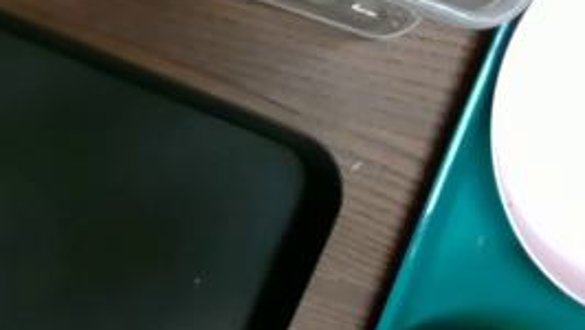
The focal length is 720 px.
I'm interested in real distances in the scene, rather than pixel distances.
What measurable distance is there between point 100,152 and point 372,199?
0.125 meters

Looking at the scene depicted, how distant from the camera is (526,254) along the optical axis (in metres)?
0.337

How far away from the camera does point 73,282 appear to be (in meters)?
0.320

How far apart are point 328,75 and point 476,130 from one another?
0.072m

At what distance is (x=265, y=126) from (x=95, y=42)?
8.2 cm

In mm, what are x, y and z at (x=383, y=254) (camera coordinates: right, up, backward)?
(43, -42, -334)

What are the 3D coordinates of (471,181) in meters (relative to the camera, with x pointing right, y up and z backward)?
(0.083, -0.008, -0.331)

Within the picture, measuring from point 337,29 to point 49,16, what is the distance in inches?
4.94

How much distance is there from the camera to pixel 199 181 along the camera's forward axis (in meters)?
0.320

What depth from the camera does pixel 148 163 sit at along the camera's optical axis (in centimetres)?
31.7

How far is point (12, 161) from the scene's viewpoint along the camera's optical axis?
1.020 ft

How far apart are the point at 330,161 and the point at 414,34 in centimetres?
7.2

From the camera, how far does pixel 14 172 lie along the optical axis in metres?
0.312

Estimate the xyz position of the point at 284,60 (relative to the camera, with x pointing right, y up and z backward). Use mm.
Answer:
(-4, 46, -319)

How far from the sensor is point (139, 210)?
1.047 ft

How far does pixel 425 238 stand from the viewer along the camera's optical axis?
0.328 m

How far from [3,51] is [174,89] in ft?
0.246

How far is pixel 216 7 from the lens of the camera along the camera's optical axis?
0.314 meters

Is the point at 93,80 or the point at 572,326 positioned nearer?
the point at 93,80
